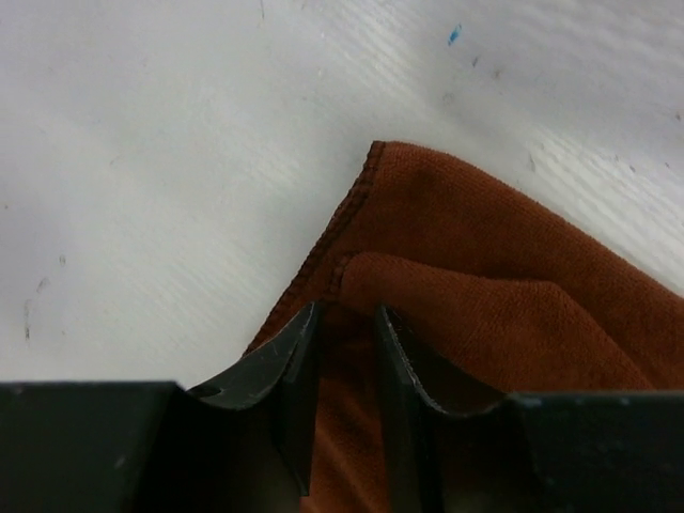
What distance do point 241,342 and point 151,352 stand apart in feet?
0.166

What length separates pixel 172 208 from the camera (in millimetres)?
175

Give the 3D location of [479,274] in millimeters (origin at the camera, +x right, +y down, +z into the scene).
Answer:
(43, 4, 139)

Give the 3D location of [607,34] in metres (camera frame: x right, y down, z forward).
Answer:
(0.073, -0.065, 0.119)

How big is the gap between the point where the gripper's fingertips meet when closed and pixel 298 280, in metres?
0.022

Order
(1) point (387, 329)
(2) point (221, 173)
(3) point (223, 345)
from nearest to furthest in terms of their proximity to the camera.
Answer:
(1) point (387, 329) < (2) point (221, 173) < (3) point (223, 345)

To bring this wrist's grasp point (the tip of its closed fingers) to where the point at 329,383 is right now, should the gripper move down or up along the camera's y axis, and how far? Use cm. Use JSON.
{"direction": "down", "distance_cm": 2.7}

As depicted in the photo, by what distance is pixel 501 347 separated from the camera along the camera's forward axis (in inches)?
5.31

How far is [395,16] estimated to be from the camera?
13.3 cm

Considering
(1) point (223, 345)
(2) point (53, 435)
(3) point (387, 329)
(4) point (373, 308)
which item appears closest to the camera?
(2) point (53, 435)

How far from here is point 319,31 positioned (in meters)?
0.141

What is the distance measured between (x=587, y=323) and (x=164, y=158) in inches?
6.56

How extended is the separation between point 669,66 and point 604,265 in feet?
0.190

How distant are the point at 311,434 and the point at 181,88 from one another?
0.136 metres

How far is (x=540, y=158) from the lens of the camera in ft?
0.431

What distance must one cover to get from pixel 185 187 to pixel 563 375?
0.511 ft

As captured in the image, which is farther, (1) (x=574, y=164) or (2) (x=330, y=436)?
(2) (x=330, y=436)

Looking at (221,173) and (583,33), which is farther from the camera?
(221,173)

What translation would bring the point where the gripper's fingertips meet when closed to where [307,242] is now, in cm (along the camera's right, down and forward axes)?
(-1.5, -2.6, 1.2)

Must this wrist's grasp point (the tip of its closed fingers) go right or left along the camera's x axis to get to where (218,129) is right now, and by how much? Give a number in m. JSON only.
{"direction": "left", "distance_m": 0.049}

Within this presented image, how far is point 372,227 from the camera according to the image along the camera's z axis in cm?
14.4

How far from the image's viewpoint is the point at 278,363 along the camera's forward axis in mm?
90

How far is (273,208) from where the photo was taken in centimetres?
16.2

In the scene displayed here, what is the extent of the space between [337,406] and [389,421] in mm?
45

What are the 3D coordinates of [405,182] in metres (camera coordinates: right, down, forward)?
(0.018, -0.026, 0.138)

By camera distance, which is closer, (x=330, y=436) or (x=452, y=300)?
(x=452, y=300)

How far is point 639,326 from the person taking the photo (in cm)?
12.7
